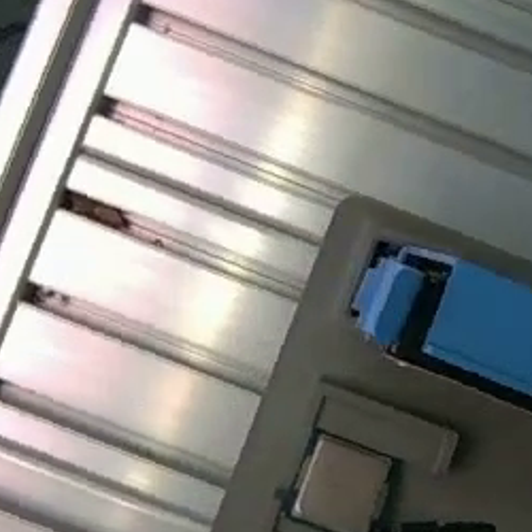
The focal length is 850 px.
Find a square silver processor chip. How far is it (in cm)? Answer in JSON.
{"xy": [343, 479], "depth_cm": 32.0}
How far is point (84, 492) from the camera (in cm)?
33.4
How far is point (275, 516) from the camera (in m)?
0.316
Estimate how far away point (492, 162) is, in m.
0.343
